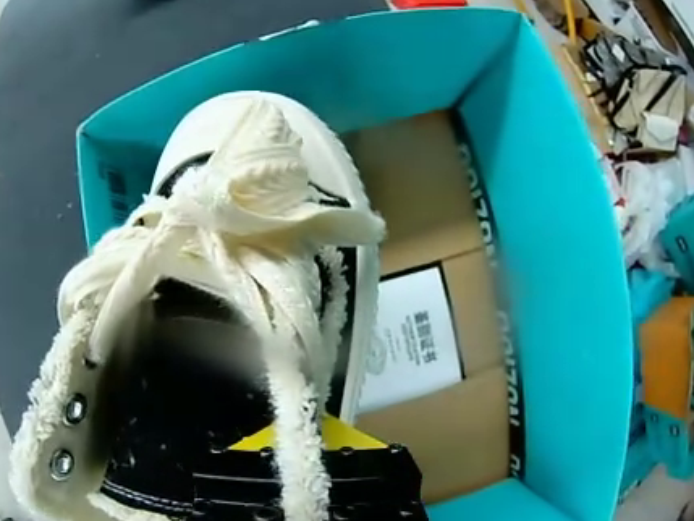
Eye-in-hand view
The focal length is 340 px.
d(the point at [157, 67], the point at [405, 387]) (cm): 43
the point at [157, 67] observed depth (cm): 30
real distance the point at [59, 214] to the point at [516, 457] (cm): 57
